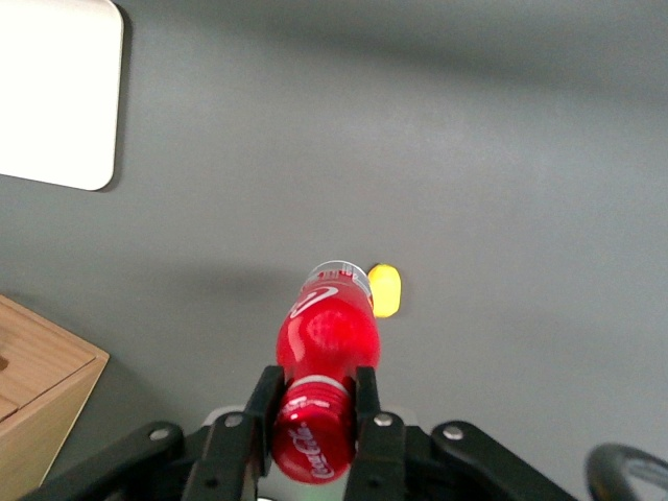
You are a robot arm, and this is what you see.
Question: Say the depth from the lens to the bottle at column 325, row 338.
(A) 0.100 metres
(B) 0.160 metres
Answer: (B) 0.160 metres

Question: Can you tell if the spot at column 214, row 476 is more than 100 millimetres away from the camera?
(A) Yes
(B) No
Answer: (B) No

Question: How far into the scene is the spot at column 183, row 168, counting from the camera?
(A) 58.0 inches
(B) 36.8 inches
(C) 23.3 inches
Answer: (C) 23.3 inches

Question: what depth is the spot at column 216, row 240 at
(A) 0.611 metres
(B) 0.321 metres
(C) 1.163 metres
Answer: (A) 0.611 metres

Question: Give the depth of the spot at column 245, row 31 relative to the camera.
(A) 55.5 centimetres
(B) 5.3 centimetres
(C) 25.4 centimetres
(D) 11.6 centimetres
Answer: (A) 55.5 centimetres

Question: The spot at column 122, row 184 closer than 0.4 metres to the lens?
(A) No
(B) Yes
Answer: (A) No

